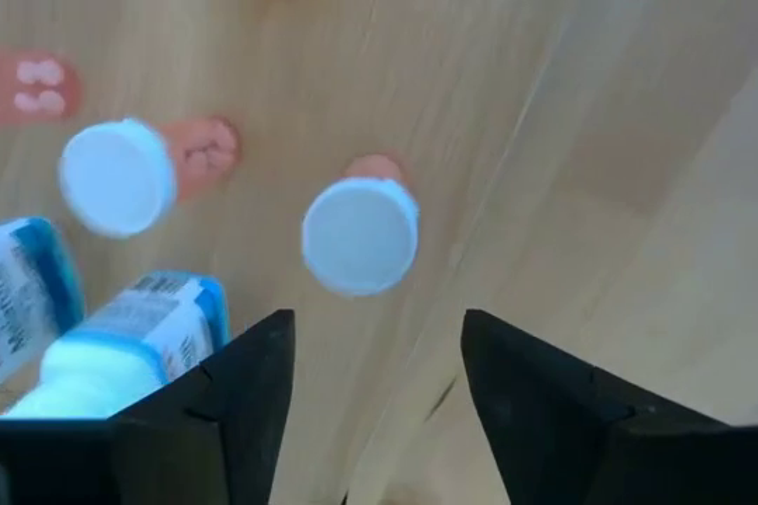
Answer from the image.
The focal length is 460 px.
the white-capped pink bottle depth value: 4.1 in
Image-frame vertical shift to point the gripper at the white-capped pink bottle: Up
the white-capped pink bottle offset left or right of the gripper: 0.2 in left
